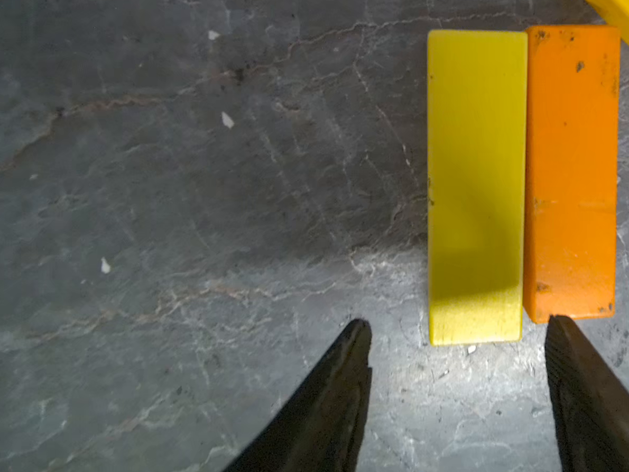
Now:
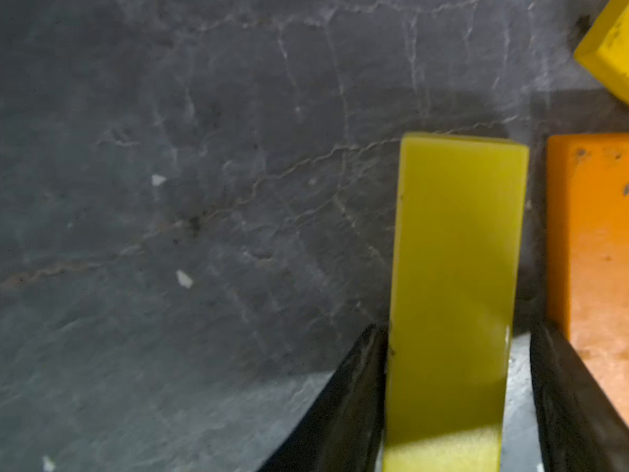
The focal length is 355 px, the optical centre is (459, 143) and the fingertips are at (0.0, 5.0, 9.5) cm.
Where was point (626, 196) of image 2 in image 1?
[578, 72]
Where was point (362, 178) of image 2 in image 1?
[376, 51]
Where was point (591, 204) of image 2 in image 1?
[550, 77]
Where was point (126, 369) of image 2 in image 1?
[174, 191]
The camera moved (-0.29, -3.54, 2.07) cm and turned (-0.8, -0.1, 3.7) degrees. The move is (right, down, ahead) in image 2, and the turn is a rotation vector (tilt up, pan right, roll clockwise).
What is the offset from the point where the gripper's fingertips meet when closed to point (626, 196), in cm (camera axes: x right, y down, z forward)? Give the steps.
Same point in image 1: (578, 72)
Lens distortion: small
Without the rotation = (578, 72) rotated by (0.8, 0.1, -3.7) degrees = (574, 59)
Disparity in y = 59 − 196 = -137 px
Pixels from centre = 59 − 143 = -84 px
Depth = (focal length × move down − pixels from centre × move ahead) ÷ disparity = (355 × (-3.54) − (-84) × 2.07) ÷ (-137) = (-1256.7 − (-173.88)) ÷ (-137) = -1082.82 ÷ (-137) = 7.9 cm
Right of the camera = (x − centre x) × depth ÷ focal length = (626 − 459) × 7.9 ÷ 355 = 3.7 cm
Down from the camera = (y − centre y) × depth ÷ focal length = (196 − 143) × 7.9 ÷ 355 = 1.2 cm
Offset = (right, down, depth) − fingertips = (3.7, 1.2, 7.9) − (0.0, 5.0, 9.5) = (3.7, -3.8, -1.6) cm
Between the fingers? no
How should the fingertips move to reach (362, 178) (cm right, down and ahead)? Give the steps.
Same point in image 1: (376, 51)
Lens distortion: small
Without the rotation = (376, 51) rotated by (0.8, 0.1, -3.7) degrees = (370, 51)
Disparity in y = 51 − 178 = -127 px
Pixels from centre = 51 − 143 = -92 px
Depth = (focal length × move down − pixels from centre × move ahead) ÷ disparity = (355 × (-3.54) − (-92) × 2.07) ÷ (-127) = (-1256.7 − (-190.44)) ÷ (-127) = -1066.26 ÷ (-127) = 8.4 cm
Right of the camera = (x − centre x) × depth ÷ focal length = (362 − 459) × 8.4 ÷ 355 = -2.3 cm
Down from the camera = (y − centre y) × depth ÷ focal length = (178 − 143) × 8.4 ÷ 355 = 0.8 cm
Offset = (right, down, depth) − fingertips = (-2.3, 0.8, 8.4) − (0.0, 5.0, 9.5) = (-2.3, -4.2, -1.1) cm
Between the fingers? no
